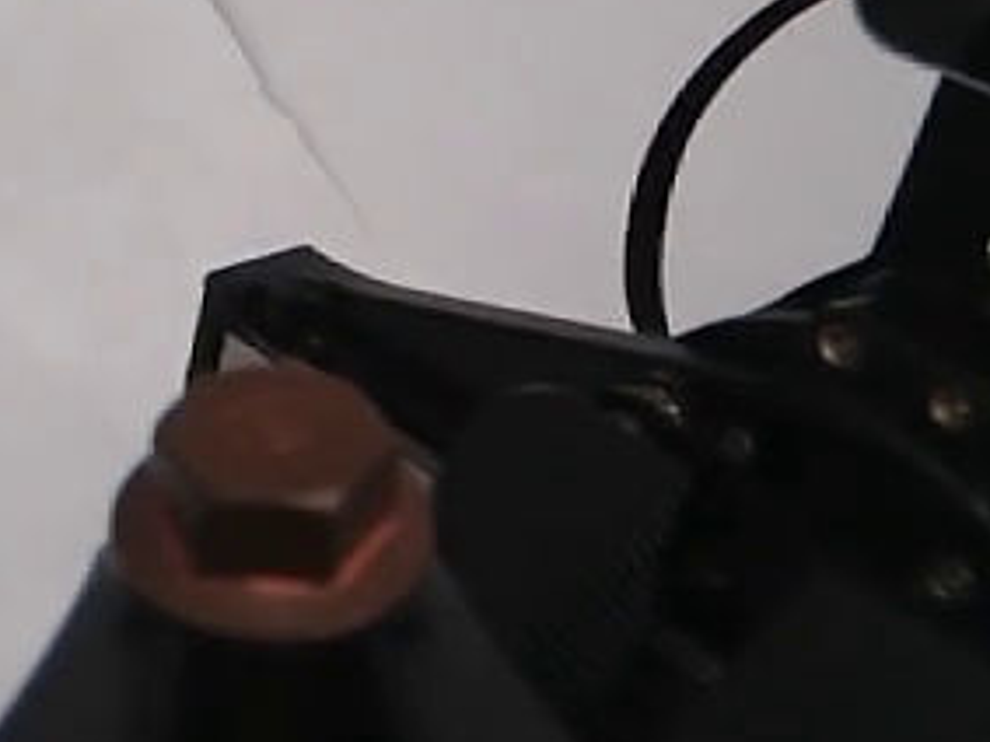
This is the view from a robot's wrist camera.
Query: Does the rusty bolt at pixel [267, 523] have a width larger than 4 centimeters?
A: No B: Yes
Result: A: No
Query: What's the distance to the rusty bolt at pixel [267, 523] from the camera position?
A: 92.9 centimeters B: 20.9 centimeters C: 9.9 centimeters D: 44.1 centimeters
Result: C: 9.9 centimeters
